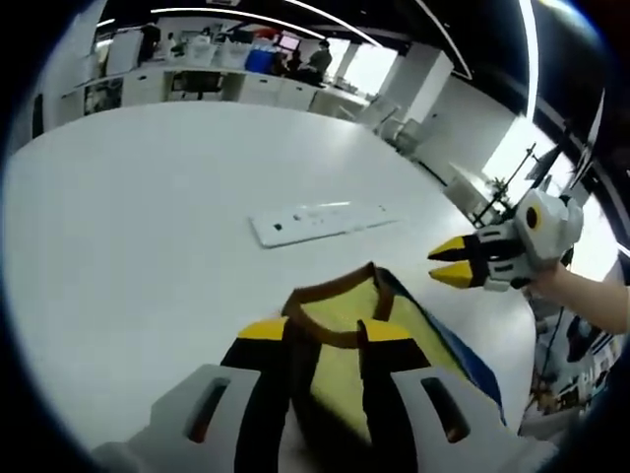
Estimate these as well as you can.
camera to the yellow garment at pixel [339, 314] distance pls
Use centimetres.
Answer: 20.5 cm
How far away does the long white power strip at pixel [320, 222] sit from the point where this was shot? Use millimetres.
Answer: 301 mm
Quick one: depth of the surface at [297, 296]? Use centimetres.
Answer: 18.8 cm
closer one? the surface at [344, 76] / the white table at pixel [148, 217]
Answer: the white table at pixel [148, 217]
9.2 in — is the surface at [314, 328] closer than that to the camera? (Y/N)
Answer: Y
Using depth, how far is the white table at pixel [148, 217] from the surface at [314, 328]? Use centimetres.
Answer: 23.1 cm
